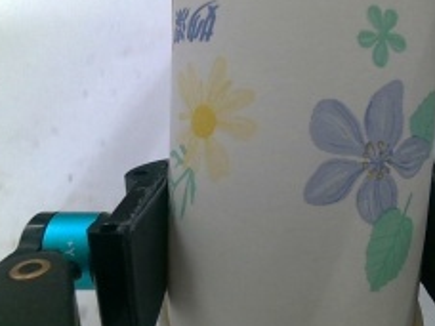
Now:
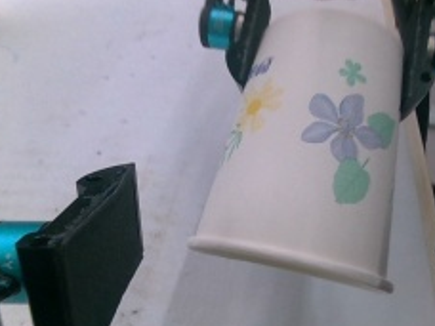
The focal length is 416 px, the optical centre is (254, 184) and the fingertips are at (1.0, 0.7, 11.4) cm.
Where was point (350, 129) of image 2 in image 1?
[385, 156]
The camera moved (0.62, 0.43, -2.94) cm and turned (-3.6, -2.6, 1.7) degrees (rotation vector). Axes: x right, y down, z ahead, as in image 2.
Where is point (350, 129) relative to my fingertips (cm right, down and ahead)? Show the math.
In image 1: (385, 156)
Lens distortion: small
With the camera's turn undone = (385, 156) rotated by (3.6, 2.6, -1.7) degrees = (406, 125)
Disparity in x = 406 − 350 = 56 px
Pixels from centre = 406 − 254 = 152 px
Depth = (focal length × move right − pixels from centre × move ahead) / disparity = (416 × 0.62 − 152 × (-2.94)) / 56 = (257.92 − (-446.88)) / 56 = 704.8 / 56 = 12.6 cm
Right of the camera = (x − centre x) × depth / focal length = (350 − 254) × 12.6 / 416 = 2.9 cm
Down from the camera = (y − centre y) × depth / focal length = (129 − 184) × 12.6 / 416 = -1.7 cm
Offset = (right, down, depth) − fingertips = (2.9, -1.7, 12.6) − (1.0, 0.7, 11.4) = (1.9, -2.4, 1.2) cm
If I closed now, would that point be between the fingertips? no
